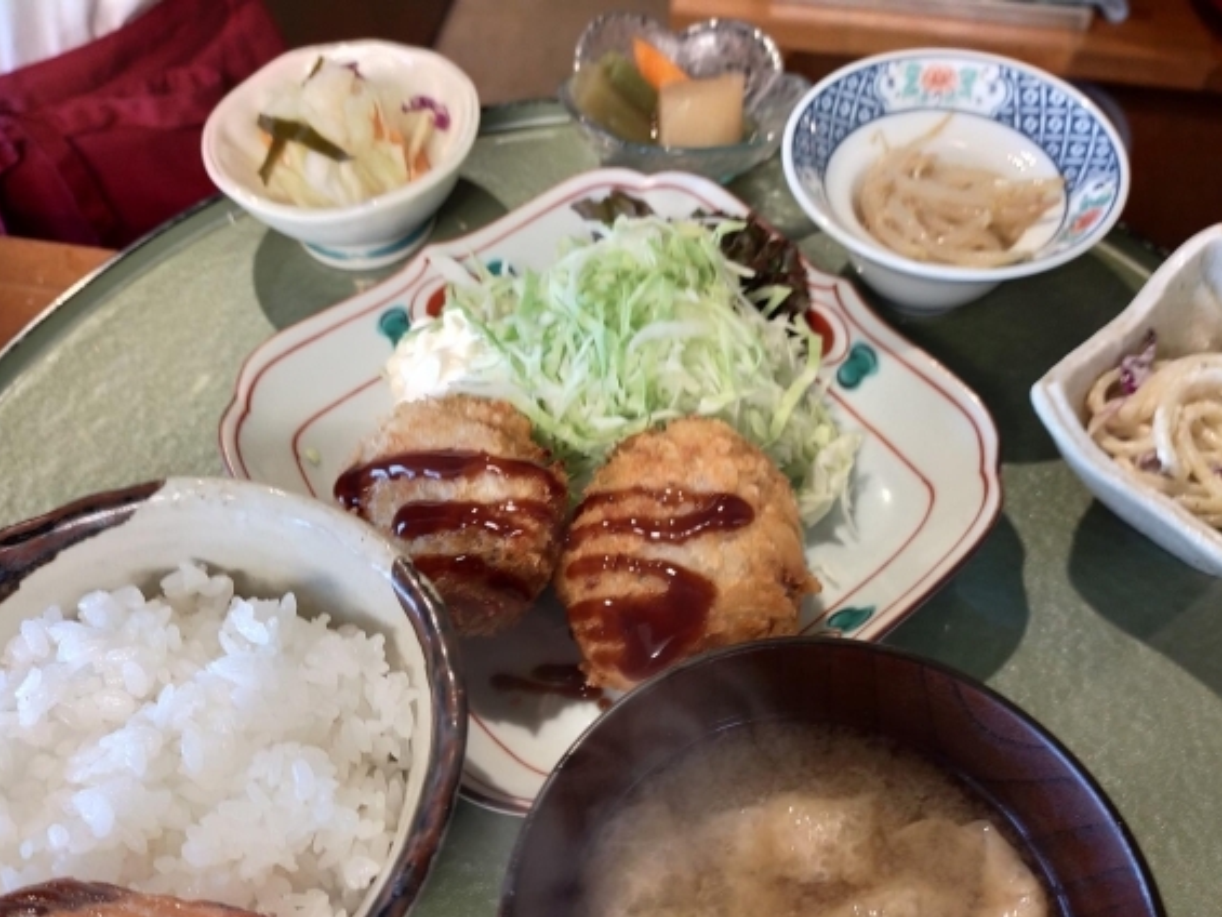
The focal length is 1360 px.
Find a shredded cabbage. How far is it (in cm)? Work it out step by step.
Pixel: (647, 351)
Opposite edges: (448, 290), (855, 437)
Span in pixels = sqrt((855 - 448)^2 + (437 - 290)^2) = 433 px
Real span ≈ 13.0 cm
Depth = focal length * real span / span in pixels = 1360 * 13.0 / 433 = 40.8 cm
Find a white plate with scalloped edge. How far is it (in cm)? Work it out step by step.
Pixel: (526, 662)
Opposite edges: (221, 429), (1000, 494)
Span in pixels = sqrt((1000 - 221)^2 + (494 - 429)^2) = 782 px
Real span ≈ 22.8 cm
Depth = focal length * real span / span in pixels = 1360 * 22.8 / 782 = 39.7 cm
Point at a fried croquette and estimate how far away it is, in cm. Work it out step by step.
Pixel: (680, 552)
Opposite edges: (582, 667), (766, 457)
Span in pixels = sqrt((766 - 582)^2 + (667 - 457)^2) = 279 px
Real span ≈ 7.3 cm
Depth = focal length * real span / span in pixels = 1360 * 7.3 / 279 = 35.6 cm
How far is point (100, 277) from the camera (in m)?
0.452
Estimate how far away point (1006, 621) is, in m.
0.377
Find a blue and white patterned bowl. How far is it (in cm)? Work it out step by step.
Pixel: (974, 135)
Opposite edges: (784, 143), (1125, 169)
Span in pixels = sqrt((1125 - 784)^2 + (169 - 143)^2) = 342 px
Real span ≈ 11.3 cm
Depth = focal length * real span / span in pixels = 1360 * 11.3 / 342 = 44.9 cm
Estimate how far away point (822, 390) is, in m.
0.418
